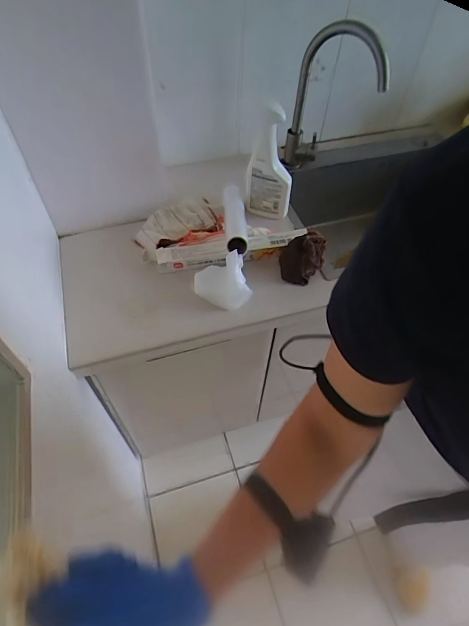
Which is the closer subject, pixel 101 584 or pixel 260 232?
pixel 101 584

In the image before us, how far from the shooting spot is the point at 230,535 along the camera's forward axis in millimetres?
389

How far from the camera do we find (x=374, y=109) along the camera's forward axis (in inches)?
42.13

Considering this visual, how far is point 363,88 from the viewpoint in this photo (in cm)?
101.2

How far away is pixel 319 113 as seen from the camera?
108.8cm

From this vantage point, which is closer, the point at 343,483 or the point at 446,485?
the point at 343,483

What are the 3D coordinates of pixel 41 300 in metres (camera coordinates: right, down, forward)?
(-0.471, -0.031, 0.938)

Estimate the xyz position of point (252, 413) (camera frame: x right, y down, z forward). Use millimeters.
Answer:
(63, 356, 1357)

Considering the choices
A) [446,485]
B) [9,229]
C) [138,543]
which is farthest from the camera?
[138,543]

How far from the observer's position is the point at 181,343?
73.2 cm

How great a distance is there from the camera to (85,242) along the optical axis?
2.955 ft

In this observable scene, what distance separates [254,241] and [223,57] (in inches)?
16.31

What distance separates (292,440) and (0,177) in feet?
2.30

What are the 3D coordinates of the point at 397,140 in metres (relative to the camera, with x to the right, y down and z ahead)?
(0.488, -0.517, 1.149)

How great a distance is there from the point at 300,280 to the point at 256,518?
1.628 feet

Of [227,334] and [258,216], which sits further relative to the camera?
[258,216]

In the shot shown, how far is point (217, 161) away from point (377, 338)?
0.81 metres

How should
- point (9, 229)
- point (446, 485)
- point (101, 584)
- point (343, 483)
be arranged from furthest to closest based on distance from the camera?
point (9, 229)
point (446, 485)
point (343, 483)
point (101, 584)

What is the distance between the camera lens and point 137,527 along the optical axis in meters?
1.30

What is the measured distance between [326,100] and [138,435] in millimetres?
1212

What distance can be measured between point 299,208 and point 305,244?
1.343 feet

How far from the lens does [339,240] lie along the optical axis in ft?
4.03

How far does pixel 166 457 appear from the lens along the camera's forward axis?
4.597ft
